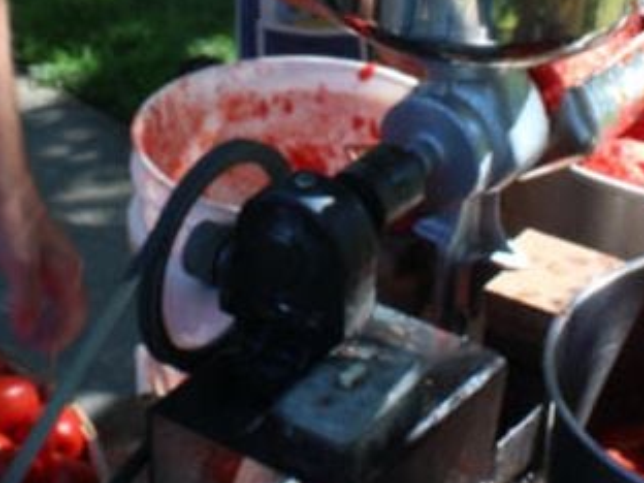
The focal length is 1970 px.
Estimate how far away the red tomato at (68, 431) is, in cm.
223.6
